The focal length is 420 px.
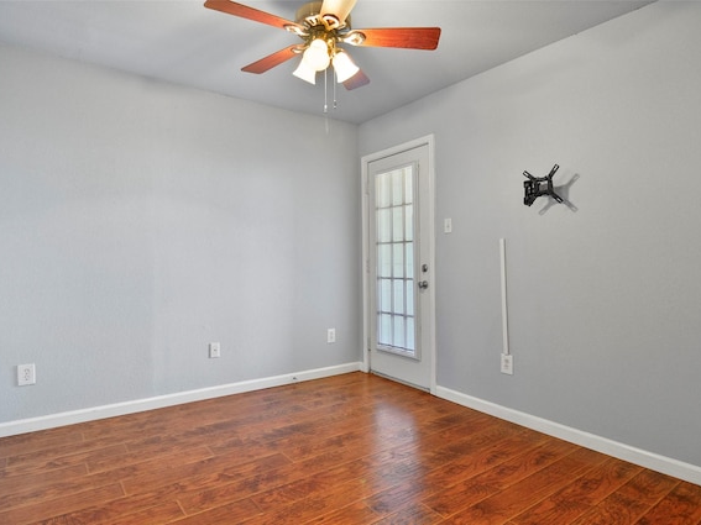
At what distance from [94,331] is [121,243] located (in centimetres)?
62

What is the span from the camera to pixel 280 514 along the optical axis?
5.82 ft

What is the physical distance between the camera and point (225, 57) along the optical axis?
275 centimetres

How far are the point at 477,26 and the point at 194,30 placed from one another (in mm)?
1618

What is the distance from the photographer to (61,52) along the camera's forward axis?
2.66m

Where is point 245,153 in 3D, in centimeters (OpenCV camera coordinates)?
(-88, -91, 351)

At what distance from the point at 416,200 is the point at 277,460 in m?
2.23

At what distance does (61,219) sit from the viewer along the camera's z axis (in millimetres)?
2725

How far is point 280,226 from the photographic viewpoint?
369cm

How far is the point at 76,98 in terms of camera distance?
9.11 feet

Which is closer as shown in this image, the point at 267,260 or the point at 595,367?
the point at 595,367

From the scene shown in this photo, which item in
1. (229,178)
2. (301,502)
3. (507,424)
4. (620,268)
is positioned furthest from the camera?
(229,178)

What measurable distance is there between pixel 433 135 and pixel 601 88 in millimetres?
1229

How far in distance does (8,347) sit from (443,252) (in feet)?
9.79

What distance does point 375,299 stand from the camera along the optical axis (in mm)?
4017

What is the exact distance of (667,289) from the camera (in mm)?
2178

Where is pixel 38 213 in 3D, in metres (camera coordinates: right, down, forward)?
(-1.99, -0.31, 2.66)

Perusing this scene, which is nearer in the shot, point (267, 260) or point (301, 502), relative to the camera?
point (301, 502)

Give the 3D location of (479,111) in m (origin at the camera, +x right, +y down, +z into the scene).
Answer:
(0.92, -1.09, 3.07)

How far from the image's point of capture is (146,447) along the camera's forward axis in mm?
2415

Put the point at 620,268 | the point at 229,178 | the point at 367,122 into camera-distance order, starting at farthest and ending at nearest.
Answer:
the point at 367,122
the point at 229,178
the point at 620,268

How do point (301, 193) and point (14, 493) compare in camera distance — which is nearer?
point (14, 493)

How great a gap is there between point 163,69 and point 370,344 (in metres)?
2.83
